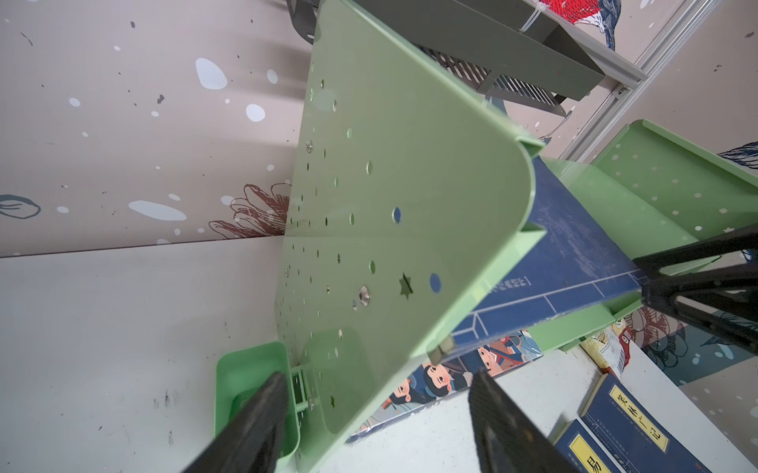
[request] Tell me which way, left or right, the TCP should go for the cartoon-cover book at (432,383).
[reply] right
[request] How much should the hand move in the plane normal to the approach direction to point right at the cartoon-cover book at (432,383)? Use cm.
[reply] right 5.1, down 13.0
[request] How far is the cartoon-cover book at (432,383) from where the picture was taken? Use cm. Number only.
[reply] 23.4
